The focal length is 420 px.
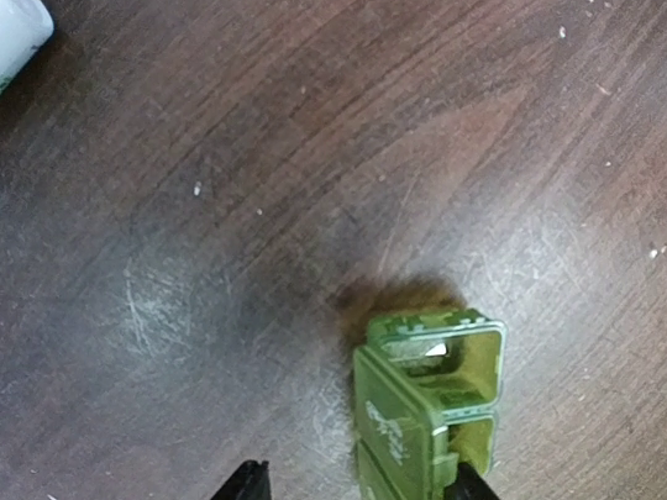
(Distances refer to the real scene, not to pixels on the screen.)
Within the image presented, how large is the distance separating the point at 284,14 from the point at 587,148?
10.8 cm

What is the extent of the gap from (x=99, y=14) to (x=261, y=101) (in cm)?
6.6

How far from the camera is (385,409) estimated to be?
9.8 cm

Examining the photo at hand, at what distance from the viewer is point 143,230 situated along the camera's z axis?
4.76 inches

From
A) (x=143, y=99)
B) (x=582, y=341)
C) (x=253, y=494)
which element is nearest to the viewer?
(x=253, y=494)

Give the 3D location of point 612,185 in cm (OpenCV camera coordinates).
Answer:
(9.9, -2.4, 12.4)

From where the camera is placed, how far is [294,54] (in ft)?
0.373

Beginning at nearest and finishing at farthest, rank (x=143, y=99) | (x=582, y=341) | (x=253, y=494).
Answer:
(x=253, y=494) → (x=143, y=99) → (x=582, y=341)

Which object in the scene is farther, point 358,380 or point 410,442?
point 358,380

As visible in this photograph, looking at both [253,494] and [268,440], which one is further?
[268,440]

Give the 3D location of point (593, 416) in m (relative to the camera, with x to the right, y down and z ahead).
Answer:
(0.109, 0.069, 0.141)

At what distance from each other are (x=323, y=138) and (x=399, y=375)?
2.73 inches

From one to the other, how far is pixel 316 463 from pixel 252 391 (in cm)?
3.7

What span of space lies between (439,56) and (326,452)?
138 mm

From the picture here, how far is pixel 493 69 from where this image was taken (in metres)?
0.116

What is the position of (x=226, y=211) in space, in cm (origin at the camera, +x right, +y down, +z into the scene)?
(-3.2, -1.1, 12.1)

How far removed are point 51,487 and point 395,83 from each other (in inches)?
8.49

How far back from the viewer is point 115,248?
0.399ft

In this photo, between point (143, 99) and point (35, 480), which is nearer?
point (143, 99)

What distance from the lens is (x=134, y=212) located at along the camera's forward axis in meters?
0.120

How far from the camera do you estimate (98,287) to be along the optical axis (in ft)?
0.405

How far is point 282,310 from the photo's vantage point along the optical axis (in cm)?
12.7

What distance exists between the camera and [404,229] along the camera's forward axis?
124mm
